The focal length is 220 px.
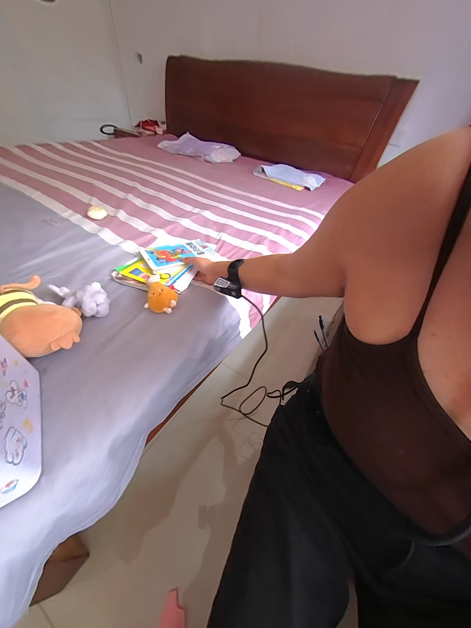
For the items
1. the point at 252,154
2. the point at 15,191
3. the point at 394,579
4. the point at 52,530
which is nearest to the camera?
the point at 394,579

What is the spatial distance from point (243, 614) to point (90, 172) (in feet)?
5.76

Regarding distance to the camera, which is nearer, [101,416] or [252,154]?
[101,416]

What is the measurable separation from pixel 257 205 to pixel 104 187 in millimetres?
795

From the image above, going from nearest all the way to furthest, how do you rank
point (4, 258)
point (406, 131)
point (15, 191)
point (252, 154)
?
1. point (4, 258)
2. point (15, 191)
3. point (406, 131)
4. point (252, 154)

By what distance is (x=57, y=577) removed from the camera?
50.6 cm

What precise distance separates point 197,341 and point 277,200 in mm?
1084

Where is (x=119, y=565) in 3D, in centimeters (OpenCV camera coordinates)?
(-43.1, 93.3, 80.1)

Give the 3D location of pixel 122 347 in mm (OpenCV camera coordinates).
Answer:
(-230, 69, 439)

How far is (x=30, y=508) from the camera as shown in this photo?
0.28m

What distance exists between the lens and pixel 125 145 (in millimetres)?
1700

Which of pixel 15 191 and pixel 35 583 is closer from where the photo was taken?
pixel 35 583

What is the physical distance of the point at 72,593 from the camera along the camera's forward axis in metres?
0.68

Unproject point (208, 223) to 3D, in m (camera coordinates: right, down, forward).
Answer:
(-0.120, -0.398, 0.948)

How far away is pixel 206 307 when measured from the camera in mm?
565

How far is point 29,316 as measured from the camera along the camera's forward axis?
1.242 ft

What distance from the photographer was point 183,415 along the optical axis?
836 millimetres

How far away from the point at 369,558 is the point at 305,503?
91mm

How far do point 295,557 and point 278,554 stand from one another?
2.0 centimetres

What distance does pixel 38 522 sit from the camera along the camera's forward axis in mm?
285

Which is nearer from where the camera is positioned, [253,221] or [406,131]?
[253,221]

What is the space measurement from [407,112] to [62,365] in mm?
2122

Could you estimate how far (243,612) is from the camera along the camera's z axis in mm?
242
